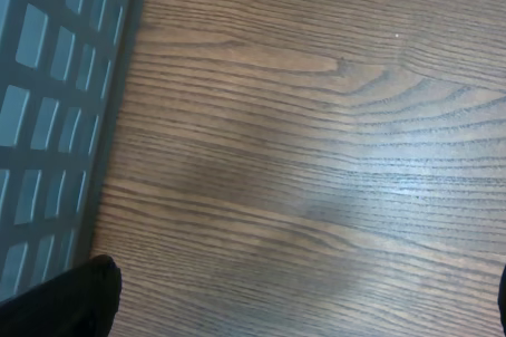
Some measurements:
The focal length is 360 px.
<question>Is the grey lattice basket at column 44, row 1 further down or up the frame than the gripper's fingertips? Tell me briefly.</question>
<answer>The grey lattice basket at column 44, row 1 is further up in the frame.</answer>
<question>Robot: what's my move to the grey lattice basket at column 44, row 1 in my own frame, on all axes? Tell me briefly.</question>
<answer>Estimate: 4.7 inches left, 2.4 inches up and 4.1 inches forward.</answer>
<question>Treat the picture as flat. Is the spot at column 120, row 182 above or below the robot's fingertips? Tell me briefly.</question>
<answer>In the picture, the spot at column 120, row 182 is above the robot's fingertips.</answer>
